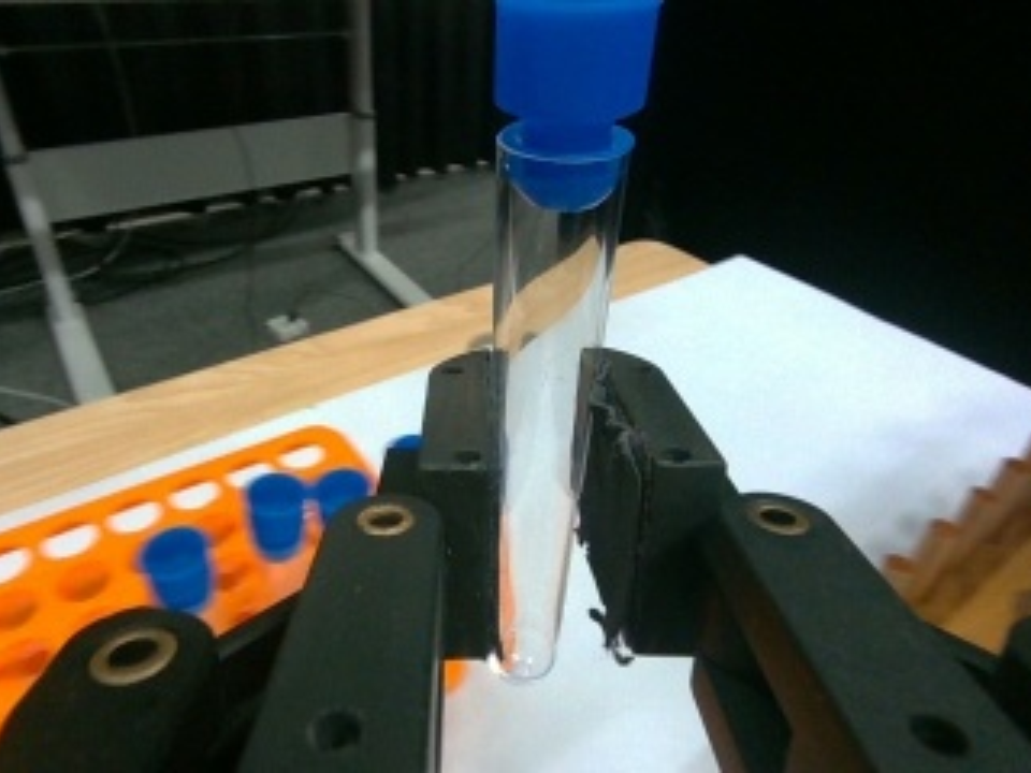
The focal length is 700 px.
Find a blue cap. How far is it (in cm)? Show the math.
Position in the image: (275, 491)
Edges: (275, 475), (275, 558)
Apparent size = 558 - 475 = 83 px
Actual size ~ 2.2 cm
Distance = focal length * actual size / apparent size = 700 * 2.2 / 83 = 18.6 cm
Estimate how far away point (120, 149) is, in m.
1.49
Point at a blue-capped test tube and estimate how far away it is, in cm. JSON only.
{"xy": [575, 43], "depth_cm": 5.4}
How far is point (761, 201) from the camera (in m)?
1.19
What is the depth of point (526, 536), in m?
0.09
